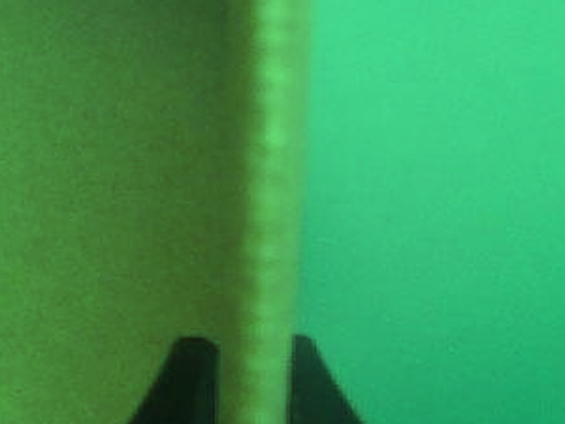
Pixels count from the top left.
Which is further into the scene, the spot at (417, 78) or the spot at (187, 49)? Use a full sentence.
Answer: When the spot at (417, 78) and the spot at (187, 49) are compared by camera distance, the farther is the spot at (417, 78).
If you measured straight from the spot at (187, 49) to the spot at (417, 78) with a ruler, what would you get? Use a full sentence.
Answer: The estimated distance from the spot at (417, 78) to the spot at (187, 49) is 0.106 metres.
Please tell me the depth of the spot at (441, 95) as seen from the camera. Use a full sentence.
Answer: The camera is separated from the spot at (441, 95) by 0.264 metres.
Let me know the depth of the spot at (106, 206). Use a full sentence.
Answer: The estimated depth of the spot at (106, 206) from the camera is 0.181 metres.
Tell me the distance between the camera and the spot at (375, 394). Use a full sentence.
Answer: From the viewpoint of this photo, the spot at (375, 394) is 0.270 metres away.
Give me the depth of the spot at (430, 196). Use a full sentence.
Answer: The z-distance from the camera to the spot at (430, 196) is 0.266 metres.
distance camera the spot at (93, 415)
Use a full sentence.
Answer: By my estimate, the spot at (93, 415) is 0.192 metres from the camera.
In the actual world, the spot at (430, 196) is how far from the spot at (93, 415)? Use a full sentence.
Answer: Between the spot at (430, 196) and the spot at (93, 415), the distance is 0.119 metres.
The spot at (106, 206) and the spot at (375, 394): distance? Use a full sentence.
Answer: The distance of the spot at (106, 206) from the spot at (375, 394) is about 0.120 metres.
